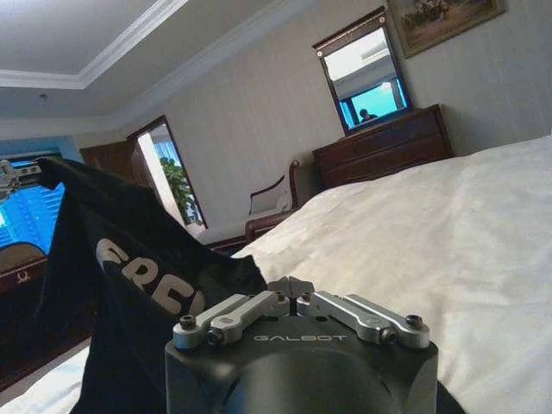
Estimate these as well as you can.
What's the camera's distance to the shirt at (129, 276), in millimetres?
approx. 332 millimetres
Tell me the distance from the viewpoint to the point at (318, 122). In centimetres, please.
approx. 354.5 centimetres
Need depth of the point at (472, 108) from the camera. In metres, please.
approx. 2.876 metres
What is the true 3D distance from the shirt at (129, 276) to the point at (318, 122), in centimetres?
approx. 342.0 centimetres
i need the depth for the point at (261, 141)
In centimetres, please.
approx. 392.8 centimetres
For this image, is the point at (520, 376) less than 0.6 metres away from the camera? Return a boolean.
true
